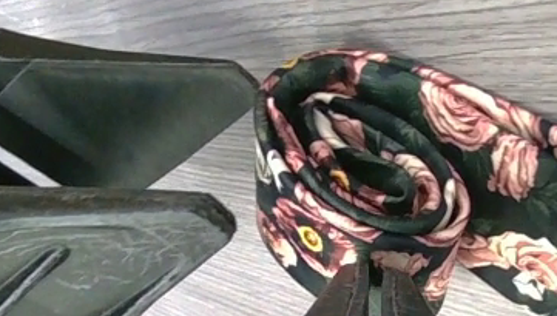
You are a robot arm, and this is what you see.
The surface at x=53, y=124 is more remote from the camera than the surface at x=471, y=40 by 2.2 inches.
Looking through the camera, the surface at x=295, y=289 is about 9.5 inches away.
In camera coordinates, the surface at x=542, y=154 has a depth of 5.2 inches.
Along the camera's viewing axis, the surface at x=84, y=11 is 11.7 inches out.
